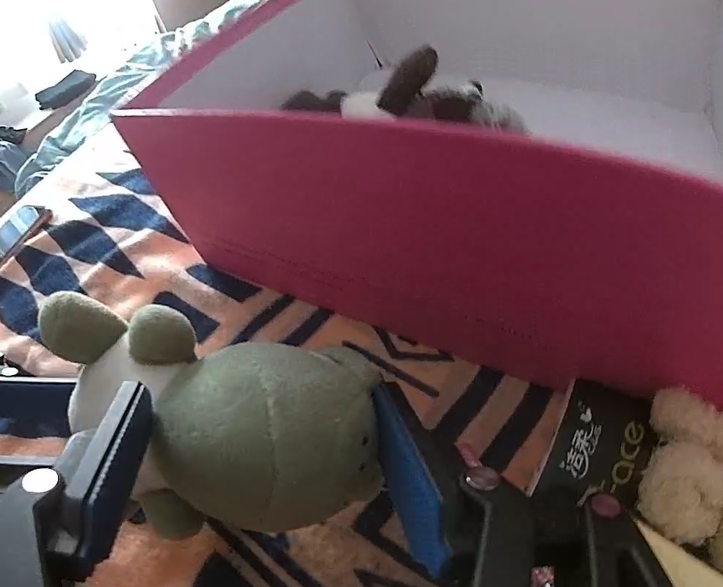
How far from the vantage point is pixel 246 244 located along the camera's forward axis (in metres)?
0.191

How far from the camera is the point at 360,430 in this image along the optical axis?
4.14 inches

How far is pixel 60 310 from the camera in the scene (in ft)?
0.391

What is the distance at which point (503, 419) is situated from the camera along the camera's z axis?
0.156 meters

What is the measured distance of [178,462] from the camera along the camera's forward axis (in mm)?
98

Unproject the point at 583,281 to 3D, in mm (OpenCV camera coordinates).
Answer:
(58, -3, 107)

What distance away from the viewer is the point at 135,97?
18.3cm

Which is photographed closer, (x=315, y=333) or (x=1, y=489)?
(x=1, y=489)

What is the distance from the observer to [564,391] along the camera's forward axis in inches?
5.95

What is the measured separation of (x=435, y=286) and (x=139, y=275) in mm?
185

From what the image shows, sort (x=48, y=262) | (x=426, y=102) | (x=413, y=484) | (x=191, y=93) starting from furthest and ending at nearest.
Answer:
(x=48, y=262) > (x=191, y=93) > (x=426, y=102) > (x=413, y=484)

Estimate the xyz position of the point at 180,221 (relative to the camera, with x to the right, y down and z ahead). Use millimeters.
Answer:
(-88, -36, 208)

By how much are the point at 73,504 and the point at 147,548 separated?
10.7 centimetres

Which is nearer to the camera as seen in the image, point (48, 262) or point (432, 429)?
point (432, 429)

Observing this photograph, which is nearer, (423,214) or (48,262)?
(423,214)

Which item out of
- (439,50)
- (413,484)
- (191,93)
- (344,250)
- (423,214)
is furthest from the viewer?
(439,50)

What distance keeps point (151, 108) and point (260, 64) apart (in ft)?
0.289

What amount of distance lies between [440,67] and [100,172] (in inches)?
12.75

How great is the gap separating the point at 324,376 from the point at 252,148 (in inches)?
2.96

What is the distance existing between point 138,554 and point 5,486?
0.071 metres

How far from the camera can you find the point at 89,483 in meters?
0.066

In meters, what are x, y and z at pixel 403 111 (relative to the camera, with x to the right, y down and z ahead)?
(0.022, -0.083, 0.199)

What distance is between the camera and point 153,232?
0.885 feet
